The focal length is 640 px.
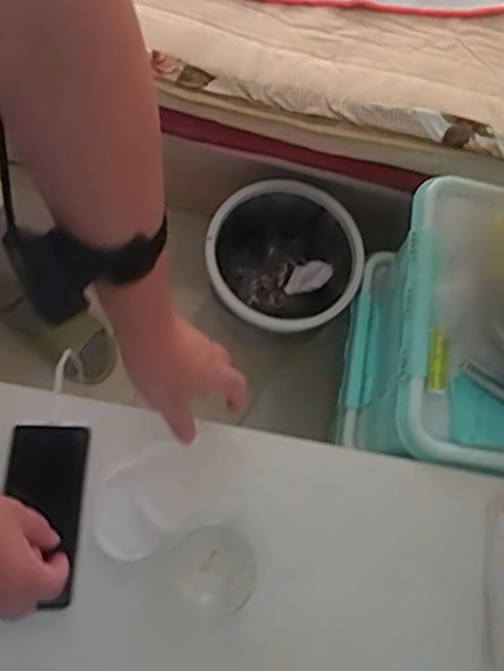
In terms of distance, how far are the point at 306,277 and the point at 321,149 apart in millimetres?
262

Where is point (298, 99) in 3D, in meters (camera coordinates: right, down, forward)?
(0.066, -0.333, 0.864)

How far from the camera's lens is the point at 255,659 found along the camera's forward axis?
0.669 m

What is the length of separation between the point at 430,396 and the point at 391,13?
622mm

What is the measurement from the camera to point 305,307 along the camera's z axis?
3.527ft

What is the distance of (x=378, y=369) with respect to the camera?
3.068ft

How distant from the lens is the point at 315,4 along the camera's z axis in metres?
0.925

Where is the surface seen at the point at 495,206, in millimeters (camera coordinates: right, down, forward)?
(292, -156, 740)

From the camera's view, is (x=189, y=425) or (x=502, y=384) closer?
(x=189, y=425)

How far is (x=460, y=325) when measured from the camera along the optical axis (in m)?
0.694

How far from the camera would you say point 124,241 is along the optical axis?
43.3cm

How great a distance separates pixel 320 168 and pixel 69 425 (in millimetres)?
522

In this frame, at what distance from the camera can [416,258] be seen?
0.730 metres

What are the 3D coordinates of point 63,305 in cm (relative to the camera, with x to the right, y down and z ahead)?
(-13.1, -2.4, 45.8)

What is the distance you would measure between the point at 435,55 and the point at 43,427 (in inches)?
29.88

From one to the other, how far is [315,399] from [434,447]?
41.9cm

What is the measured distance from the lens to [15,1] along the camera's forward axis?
1.005ft

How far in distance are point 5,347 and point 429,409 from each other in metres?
0.904

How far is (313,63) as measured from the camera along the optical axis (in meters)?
0.881
